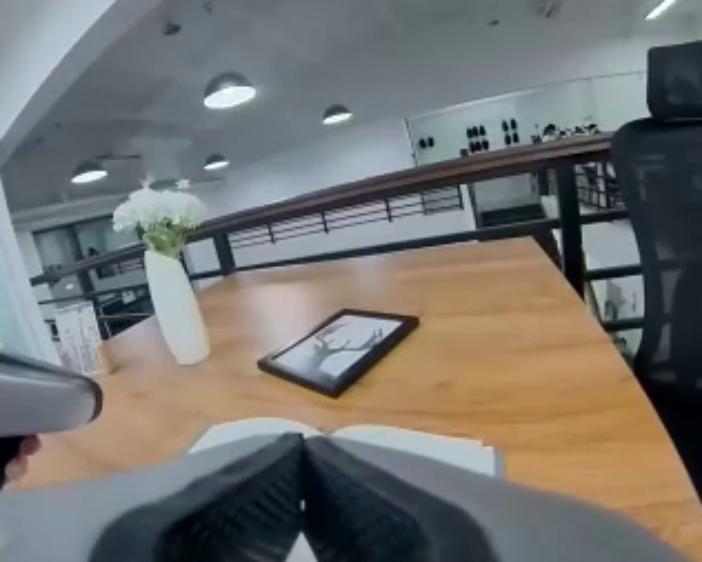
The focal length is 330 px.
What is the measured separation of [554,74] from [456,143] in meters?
2.226

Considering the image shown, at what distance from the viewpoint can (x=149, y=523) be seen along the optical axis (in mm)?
47

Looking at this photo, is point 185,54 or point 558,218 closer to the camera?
point 558,218

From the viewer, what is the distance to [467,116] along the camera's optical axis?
6120 mm

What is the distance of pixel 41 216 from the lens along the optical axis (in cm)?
411.1

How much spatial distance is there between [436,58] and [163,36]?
172.37 inches

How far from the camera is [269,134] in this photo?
20.005ft

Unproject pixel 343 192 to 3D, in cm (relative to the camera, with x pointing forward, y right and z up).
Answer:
(111.2, -2.2, 30.0)

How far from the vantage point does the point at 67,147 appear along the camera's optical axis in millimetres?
3889

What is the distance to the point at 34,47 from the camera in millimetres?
1323

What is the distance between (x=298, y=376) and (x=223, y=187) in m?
6.899

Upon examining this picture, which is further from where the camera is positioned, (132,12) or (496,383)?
(132,12)

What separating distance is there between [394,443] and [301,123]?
21.883 feet

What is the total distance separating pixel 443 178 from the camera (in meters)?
1.007

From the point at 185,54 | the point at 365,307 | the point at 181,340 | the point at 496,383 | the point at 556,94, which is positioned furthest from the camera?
the point at 556,94

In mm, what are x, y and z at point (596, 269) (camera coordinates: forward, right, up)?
(979, 785, 30)

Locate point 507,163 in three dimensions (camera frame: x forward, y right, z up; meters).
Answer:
(0.930, 0.465, 0.338)

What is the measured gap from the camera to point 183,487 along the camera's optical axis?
6.2 cm

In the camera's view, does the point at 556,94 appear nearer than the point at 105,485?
No

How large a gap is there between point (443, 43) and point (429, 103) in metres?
1.125

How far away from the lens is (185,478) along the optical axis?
6.7 cm

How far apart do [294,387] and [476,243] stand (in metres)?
0.704

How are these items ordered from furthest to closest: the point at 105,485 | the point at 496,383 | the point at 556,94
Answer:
the point at 556,94, the point at 496,383, the point at 105,485
